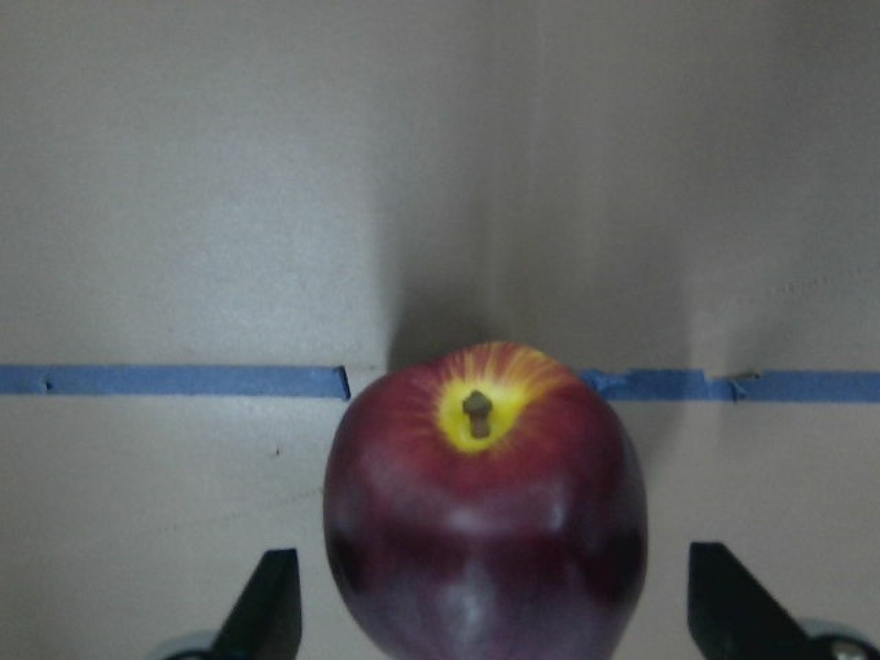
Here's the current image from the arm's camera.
To be aimed dead at the red apple, I should move in my camera view up.
The camera sees the red apple at a depth of 0.122 m.
